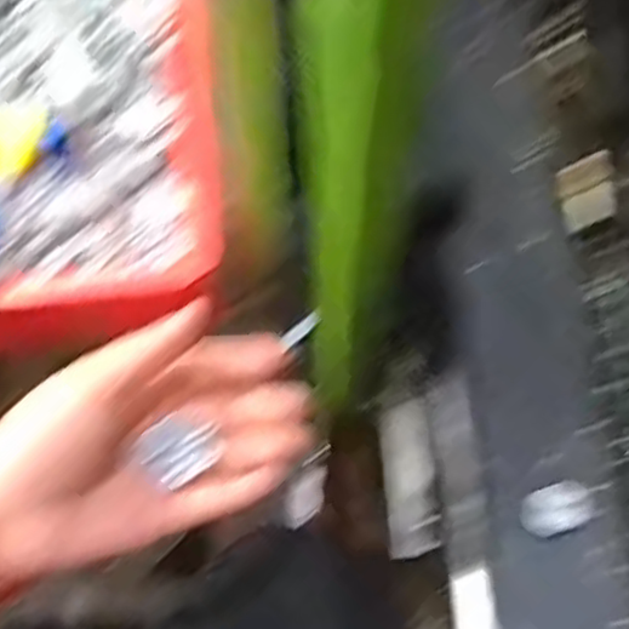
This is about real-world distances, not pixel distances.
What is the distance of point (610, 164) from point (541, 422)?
196 mm

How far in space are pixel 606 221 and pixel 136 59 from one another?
36.6 cm

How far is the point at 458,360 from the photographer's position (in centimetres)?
45.0

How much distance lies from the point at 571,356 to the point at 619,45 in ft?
0.744

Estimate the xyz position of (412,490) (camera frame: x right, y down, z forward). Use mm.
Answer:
(55, 98, 425)

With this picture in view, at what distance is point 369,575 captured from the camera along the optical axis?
436 mm

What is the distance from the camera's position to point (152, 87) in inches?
25.33

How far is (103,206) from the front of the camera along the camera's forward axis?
2.027 feet

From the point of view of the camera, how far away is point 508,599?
460mm

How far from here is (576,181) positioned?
1.980ft

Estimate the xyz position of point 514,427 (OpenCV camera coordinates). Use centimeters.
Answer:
(13.3, 7.6, 51.5)

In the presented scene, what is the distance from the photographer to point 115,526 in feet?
1.026

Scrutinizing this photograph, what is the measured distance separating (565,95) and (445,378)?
12.07 inches

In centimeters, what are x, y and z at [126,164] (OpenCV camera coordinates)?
(-14.1, -10.6, 64.2)

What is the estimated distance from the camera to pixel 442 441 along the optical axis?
0.434 metres

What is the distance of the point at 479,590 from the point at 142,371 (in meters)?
0.204

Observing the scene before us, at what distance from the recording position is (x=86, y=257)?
58.2cm

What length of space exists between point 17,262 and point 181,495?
1.044 feet
